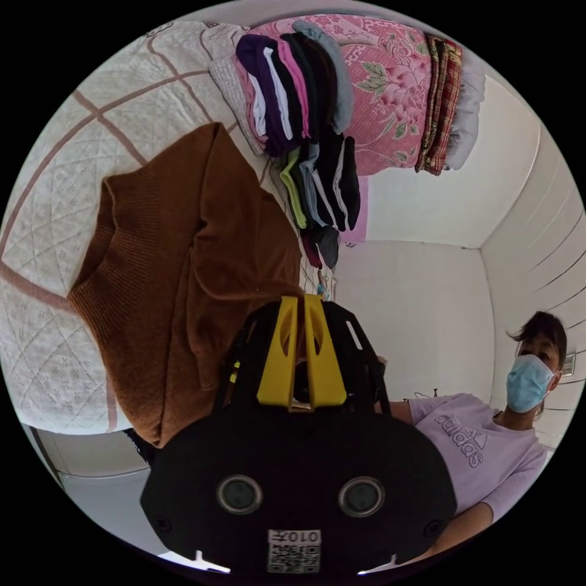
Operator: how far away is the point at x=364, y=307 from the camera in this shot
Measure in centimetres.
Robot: 232.0 cm.
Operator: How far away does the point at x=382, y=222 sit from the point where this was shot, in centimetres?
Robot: 206.7 cm.
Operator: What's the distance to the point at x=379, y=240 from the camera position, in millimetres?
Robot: 2486 mm.
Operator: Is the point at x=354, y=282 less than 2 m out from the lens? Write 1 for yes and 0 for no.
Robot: 0
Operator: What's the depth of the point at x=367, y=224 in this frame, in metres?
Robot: 2.169 m.
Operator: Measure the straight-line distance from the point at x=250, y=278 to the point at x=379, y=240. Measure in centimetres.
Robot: 267.4 cm.
